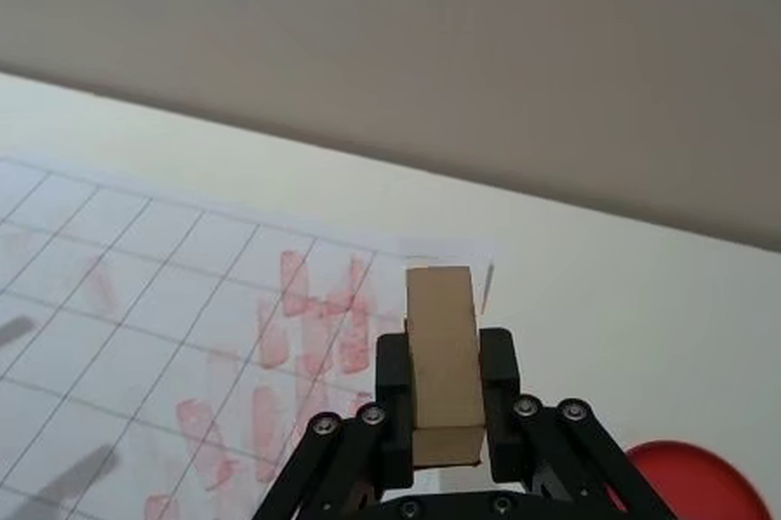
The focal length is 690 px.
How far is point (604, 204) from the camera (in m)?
0.396
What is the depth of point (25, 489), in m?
0.268
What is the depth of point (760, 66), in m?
0.325
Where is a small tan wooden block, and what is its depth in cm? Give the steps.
Pixel: (449, 420)
Edges: (441, 266), (450, 464)
Apparent span = √((450 - 441)² + (464 - 266)²) = 198 px
True span ≈ 4.7 cm
Distance = focal length · true span / apparent span = 690 · 4.7 / 198 = 16.4 cm
